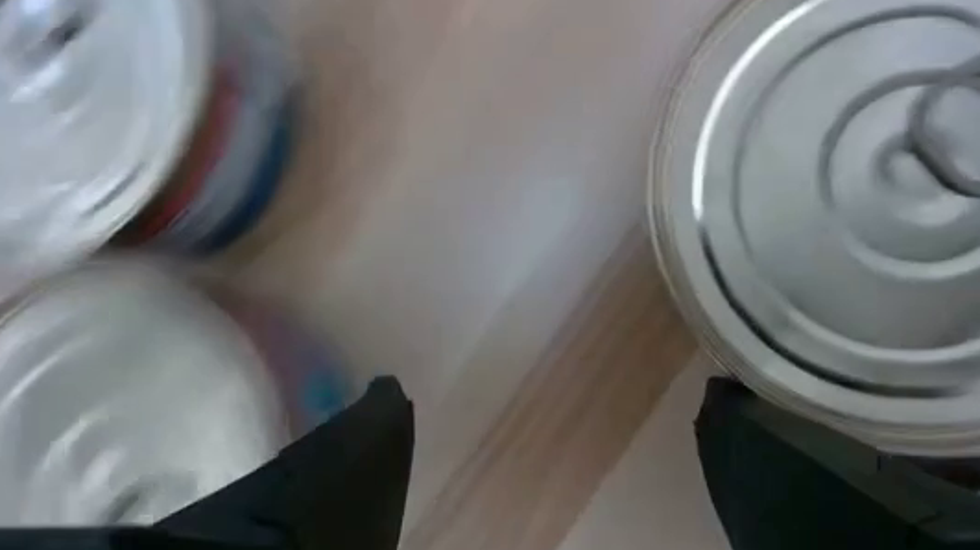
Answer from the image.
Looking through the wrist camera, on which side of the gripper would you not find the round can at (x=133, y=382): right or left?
right

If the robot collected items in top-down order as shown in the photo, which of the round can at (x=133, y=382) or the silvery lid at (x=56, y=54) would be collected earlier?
the silvery lid

